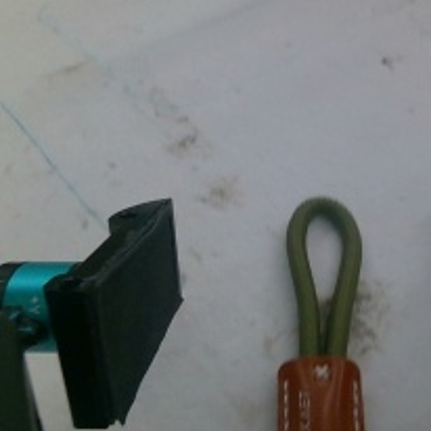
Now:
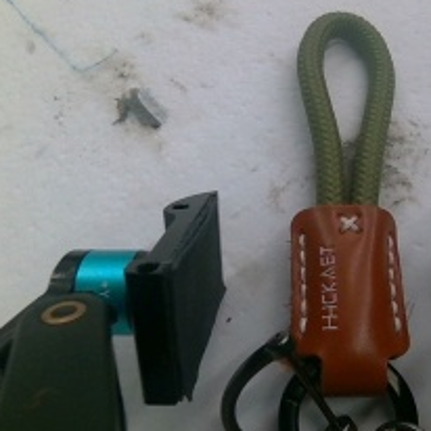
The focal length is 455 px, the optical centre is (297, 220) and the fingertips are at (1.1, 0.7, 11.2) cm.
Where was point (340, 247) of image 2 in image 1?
[314, 391]
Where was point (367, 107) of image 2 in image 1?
[340, 270]
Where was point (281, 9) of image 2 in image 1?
[277, 191]
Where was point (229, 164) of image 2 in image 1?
[232, 319]
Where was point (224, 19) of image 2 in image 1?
[232, 200]
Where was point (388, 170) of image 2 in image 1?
[356, 323]
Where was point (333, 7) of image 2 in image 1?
[317, 189]
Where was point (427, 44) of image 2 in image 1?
[389, 217]
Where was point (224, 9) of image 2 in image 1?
[233, 192]
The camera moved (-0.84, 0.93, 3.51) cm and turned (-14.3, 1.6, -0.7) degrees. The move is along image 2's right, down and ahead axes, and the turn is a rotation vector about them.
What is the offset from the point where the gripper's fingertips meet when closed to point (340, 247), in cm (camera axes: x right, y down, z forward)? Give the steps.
Match in image 1: (314, 391)
Lens distortion: small
With the camera's turn undone = (314, 391) rotated by (14.3, -1.6, 0.7) degrees = (299, 270)
Disparity in x = 299 - 340 = -41 px
Pixels from centre = 299 - 297 = 2 px
Depth = (focal length · move right - pixels from centre · move ahead) / disparity = (455 · (-0.84) - 2 · 3.51) / (-41) = (-382.2 - 7.02) / (-41) = -389.22 / (-41) = 9.5 cm
Right of the camera = (x - centre x) · depth / focal length = (340 - 297) · 9.5 / 455 = 0.9 cm
Down from the camera = (y - centre y) · depth / focal length = (247 - 220) · 9.5 / 455 = 0.6 cm
Offset = (right, down, depth) - fingertips = (0.9, 0.6, 9.5) - (1.1, 0.7, 11.2) = (-0.2, -0.1, -1.7) cm
Between the fingers? yes
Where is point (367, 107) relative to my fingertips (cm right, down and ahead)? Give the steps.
Match in image 1: (340, 270)
Lens distortion: small
With the camera's turn undone = (340, 270) rotated by (14.3, -1.6, 0.7) degrees = (327, 156)
Disparity in y = 156 - 107 = 49 px
Pixels from centre = 156 - 220 = -64 px
Depth = (focal length · move down - pixels from centre · move ahead) / disparity = (455 · 0.93 - (-64) · 3.51) / 49 = (423.15 - (-224.64)) / 49 = 647.79 / 49 = 13.2 cm
Right of the camera = (x - centre x) · depth / focal length = (367 - 297) · 13.2 / 455 = 2.0 cm
Down from the camera = (y - centre y) · depth / focal length = (107 - 220) · 13.2 / 455 = -3.3 cm
Offset = (right, down, depth) - fingertips = (2.0, -3.3, 13.2) - (1.1, 0.7, 11.2) = (0.9, -4.0, 2.0) cm
Between the fingers? no
